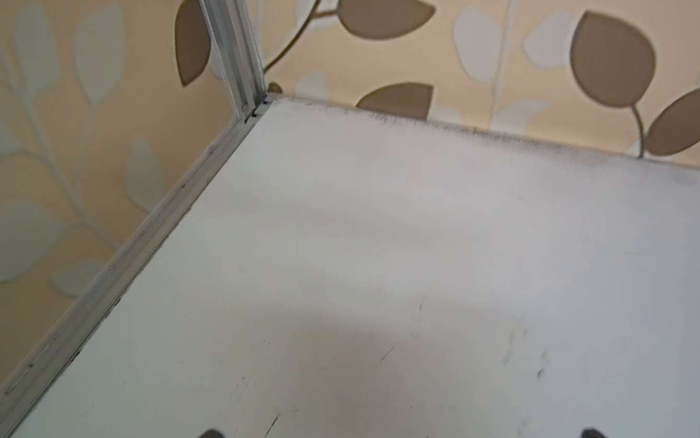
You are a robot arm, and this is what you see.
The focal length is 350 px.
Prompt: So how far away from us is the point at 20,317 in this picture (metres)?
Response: 0.303 metres

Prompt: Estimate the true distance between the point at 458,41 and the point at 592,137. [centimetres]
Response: 19.8 centimetres

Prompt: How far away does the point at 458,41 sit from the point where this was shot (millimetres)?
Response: 393 millimetres

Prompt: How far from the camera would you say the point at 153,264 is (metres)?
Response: 0.310 metres

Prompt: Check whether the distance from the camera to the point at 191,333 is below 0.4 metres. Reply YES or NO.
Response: YES

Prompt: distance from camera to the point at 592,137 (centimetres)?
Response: 40.0 centimetres

